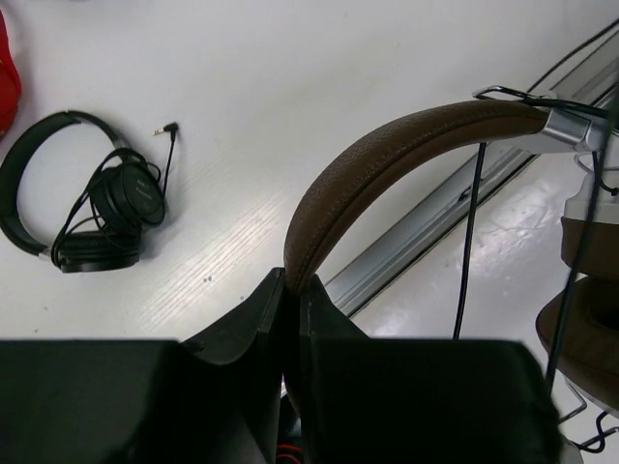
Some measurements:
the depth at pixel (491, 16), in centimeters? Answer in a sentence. The range from the camera to pixel (491, 16) is 38.8 cm.
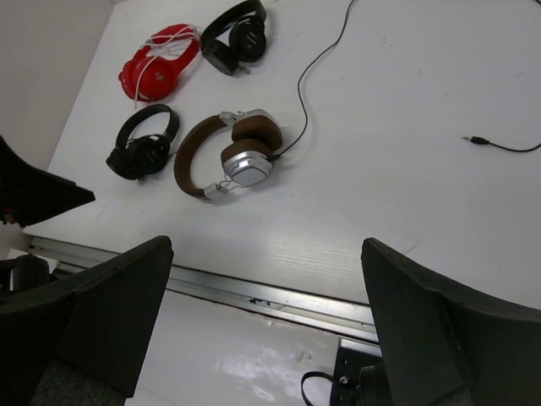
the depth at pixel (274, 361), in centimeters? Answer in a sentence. The range from the camera to pixel (274, 361) is 43.3 cm.
